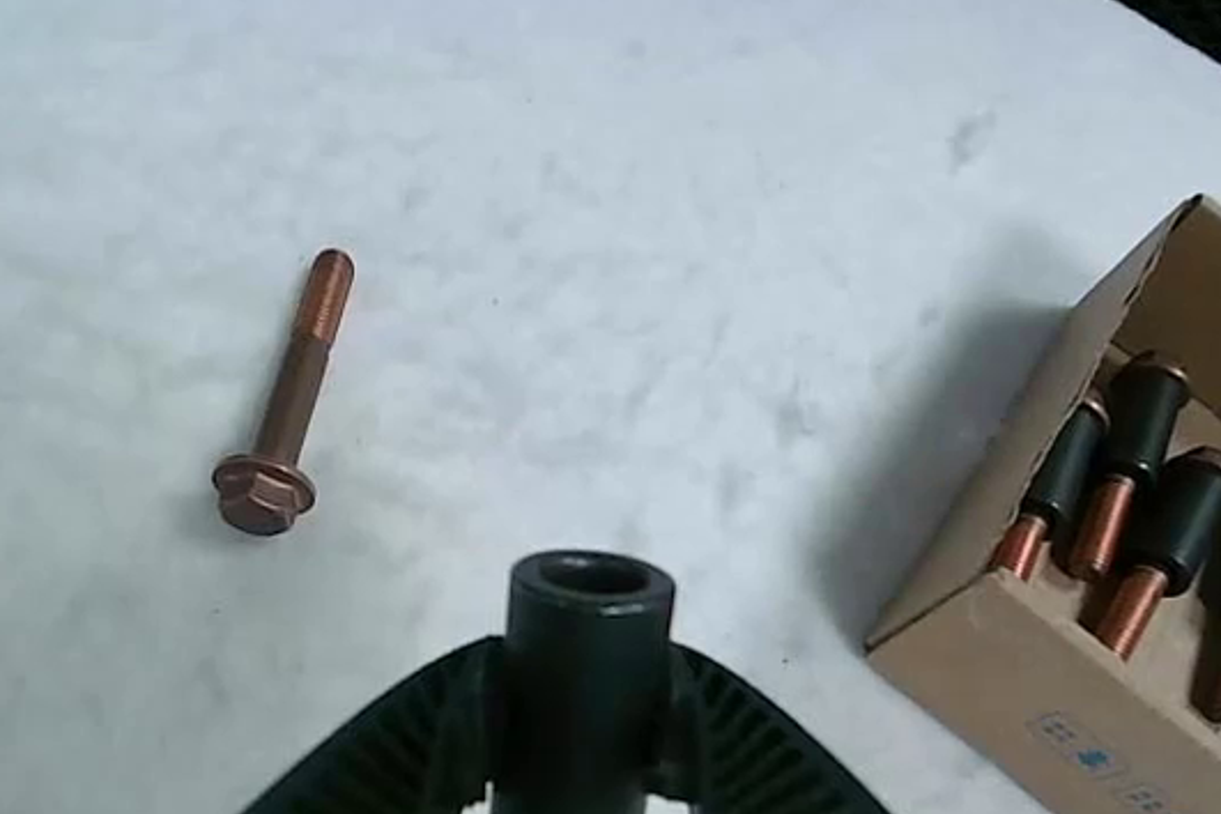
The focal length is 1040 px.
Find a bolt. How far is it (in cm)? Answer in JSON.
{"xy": [283, 401], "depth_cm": 23.1}
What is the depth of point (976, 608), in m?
0.204
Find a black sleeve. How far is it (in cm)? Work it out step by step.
Pixel: (587, 711)
Opposite edges: (504, 714), (664, 729)
Span in the image = √((664 - 504)² + (729 - 714)²) = 161 px
True span ≈ 2.0 cm
Depth = focal length × true span / span in the image = 1040 × 2.0 / 161 = 12.9 cm
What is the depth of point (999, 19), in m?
0.376
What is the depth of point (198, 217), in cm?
27.5
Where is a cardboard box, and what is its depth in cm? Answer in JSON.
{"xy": [1166, 730], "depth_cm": 19.2}
